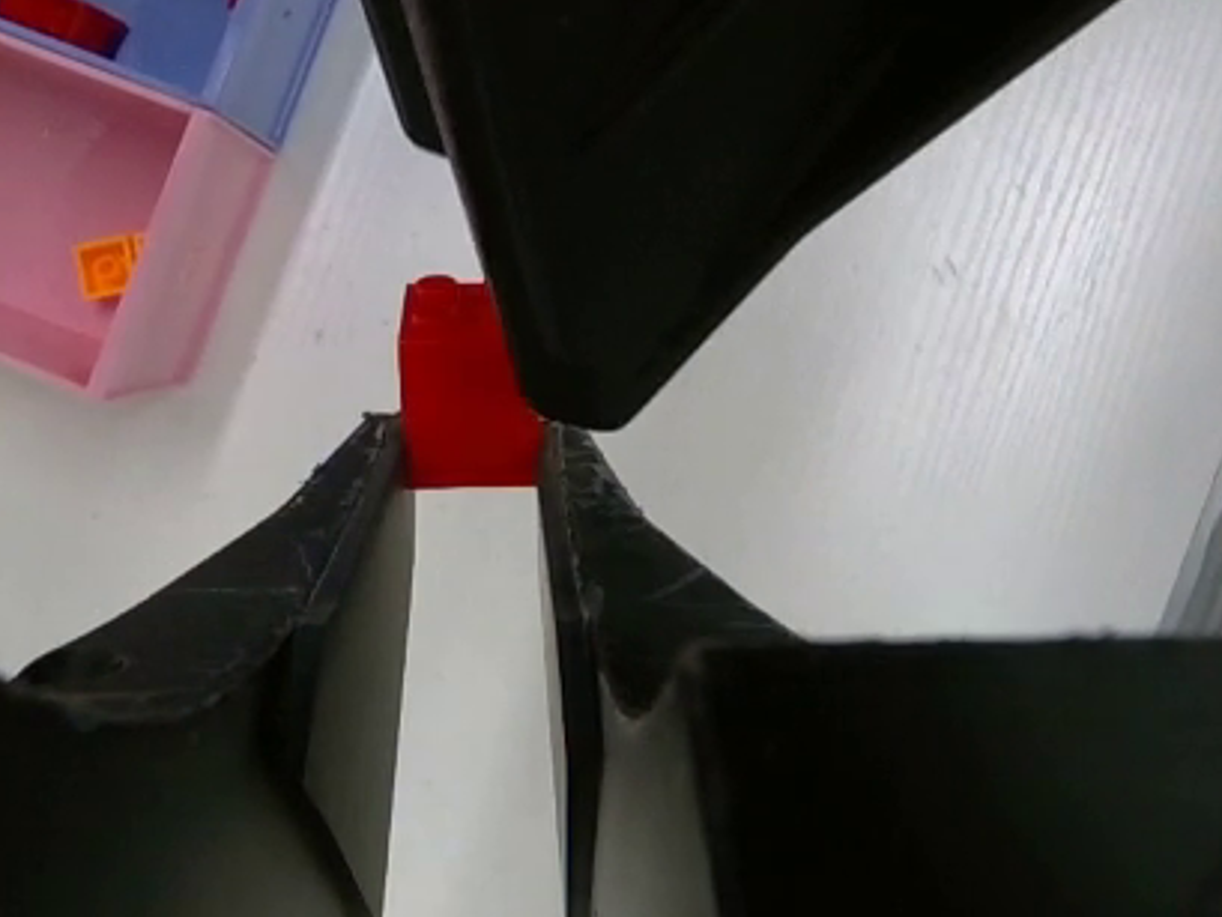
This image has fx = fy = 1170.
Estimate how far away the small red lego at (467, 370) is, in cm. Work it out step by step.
True size ≈ 2.3 cm
Edges: (462, 285), (474, 485)
Size in the image = √((474 − 462)² + (485 − 285)²) = 200 px
Depth = focal length × true size / size in the image = 1170 × 2.3 / 200 = 13.5 cm
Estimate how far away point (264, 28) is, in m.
0.287
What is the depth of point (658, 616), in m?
0.083
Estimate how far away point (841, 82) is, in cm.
9.9
